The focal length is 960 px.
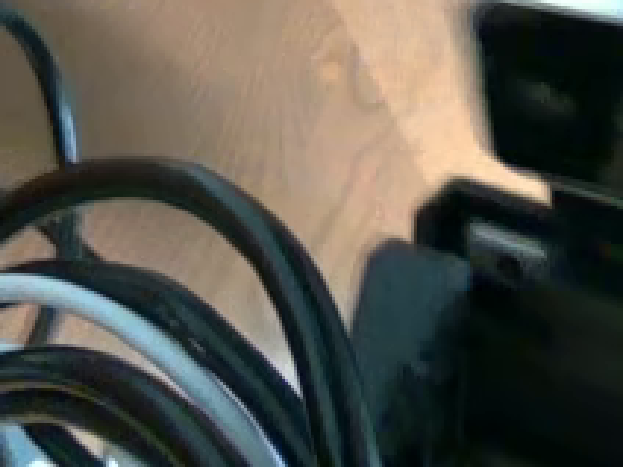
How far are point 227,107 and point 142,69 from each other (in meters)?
0.09

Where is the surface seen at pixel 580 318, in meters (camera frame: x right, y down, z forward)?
(0.048, 0.015, 0.167)

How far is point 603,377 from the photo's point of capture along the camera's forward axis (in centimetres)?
16.6

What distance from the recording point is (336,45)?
2.783ft

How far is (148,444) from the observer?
0.09 meters

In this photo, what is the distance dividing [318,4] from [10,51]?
49.8 cm

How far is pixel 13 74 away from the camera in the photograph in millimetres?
381

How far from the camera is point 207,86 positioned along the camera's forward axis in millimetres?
548

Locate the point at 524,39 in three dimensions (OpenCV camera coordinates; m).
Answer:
(0.030, -0.027, 0.136)

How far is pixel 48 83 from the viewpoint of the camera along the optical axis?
15.00 inches

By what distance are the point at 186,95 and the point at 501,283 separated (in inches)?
14.27

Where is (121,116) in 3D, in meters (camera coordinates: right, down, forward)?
(-0.084, -0.051, 0.443)

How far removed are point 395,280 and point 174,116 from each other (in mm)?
330

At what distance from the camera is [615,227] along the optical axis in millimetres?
174

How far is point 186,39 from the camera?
21.66 inches

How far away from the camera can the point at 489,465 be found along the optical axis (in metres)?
0.18

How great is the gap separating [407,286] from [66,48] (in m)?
0.28
